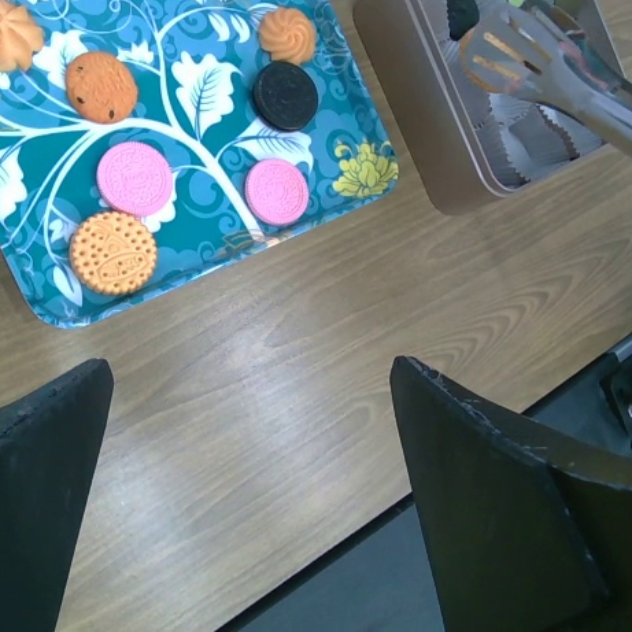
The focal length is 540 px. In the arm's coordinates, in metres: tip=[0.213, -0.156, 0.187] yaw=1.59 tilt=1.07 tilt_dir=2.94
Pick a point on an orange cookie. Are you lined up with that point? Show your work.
Orange cookie: at (111, 244)
Going straight down, the gripper lands at: (142, 379)
Offset right in the picture ≈ -0.022 m
Offset up in the picture ≈ 0.075 m
Picture right, in the arm's axes = (cos(yaw), sin(yaw)) = (cos(1.59), sin(1.59)) = (-0.019, 1.000)
Picture up, in the arm's axes = (-sin(yaw), cos(yaw)) = (-1.000, -0.019)
Move = offset right × picture right + offset up × picture up = -0.022 × (-0.019, 1.000) + 0.075 × (-1.000, -0.019) = (-0.075, -0.023) m
New position = tip + move = (0.213, -0.156) + (-0.075, -0.023) = (0.138, -0.179) m
Length of the move = √((-0.075)² + (-0.023)²) = 0.078 m
Lined up (within 0.02 m)? 0.078 ≥ 0.02, so no
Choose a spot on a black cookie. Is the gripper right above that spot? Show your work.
Black cookie: at (285, 93)
Going straight down, the gripper lands at: (142, 379)
Offset right in the picture ≈ 0.088 m
Offset up in the picture ≈ 0.187 m
Picture right, in the arm's axes = (cos(yaw), sin(yaw)) = (cos(1.59), sin(1.59)) = (-0.019, 1.000)
Picture up, in the arm's axes = (-sin(yaw), cos(yaw)) = (-1.000, -0.019)
Move = offset right × picture right + offset up × picture up = 0.088 × (-0.019, 1.000) + 0.187 × (-1.000, -0.019) = (-0.189, 0.084) m
New position = tip + move = (0.213, -0.156) + (-0.189, 0.084) = (0.024, -0.072) m
Length of the move = √((-0.189)² + 0.084²) = 0.207 m
Lined up (within 0.02 m)? 0.207 ≥ 0.02, so no
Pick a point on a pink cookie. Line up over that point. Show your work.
Pink cookie: at (133, 176)
Going straight down, the gripper lands at: (142, 379)
Offset right in the picture ≈ -0.010 m
Offset up in the picture ≈ 0.119 m
Picture right, in the arm's axes = (cos(yaw), sin(yaw)) = (cos(1.59), sin(1.59)) = (-0.019, 1.000)
Picture up, in the arm's axes = (-sin(yaw), cos(yaw)) = (-1.000, -0.019)
Move = offset right × picture right + offset up × picture up = -0.010 × (-0.019, 1.000) + 0.119 × (-1.000, -0.019) = (-0.119, -0.012) m
New position = tip + move = (0.213, -0.156) + (-0.119, -0.012) = (0.094, -0.168) m
Length of the move = √((-0.119)² + (-0.012)²) = 0.120 m
Lined up before moving (within 0.02 m)? 0.120 ≥ 0.02, so no
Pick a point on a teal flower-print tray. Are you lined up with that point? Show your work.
Teal flower-print tray: at (183, 29)
Going straight down, the gripper lands at: (142, 379)
Offset right in the picture ≈ 0.019 m
Offset up in the picture ≈ 0.223 m
Picture right, in the arm's axes = (cos(yaw), sin(yaw)) = (cos(1.59), sin(1.59)) = (-0.019, 1.000)
Picture up, in the arm's axes = (-sin(yaw), cos(yaw)) = (-1.000, -0.019)
Move = offset right × picture right + offset up × picture up = 0.019 × (-0.019, 1.000) + 0.223 × (-1.000, -0.019) = (-0.223, 0.015) m
New position = tip + move = (0.213, -0.156) + (-0.223, 0.015) = (-0.010, -0.141) m
Length of the move = √((-0.223)² + 0.015²) = 0.224 m
Lined up (within 0.02 m)? 0.224 ≥ 0.02, so no
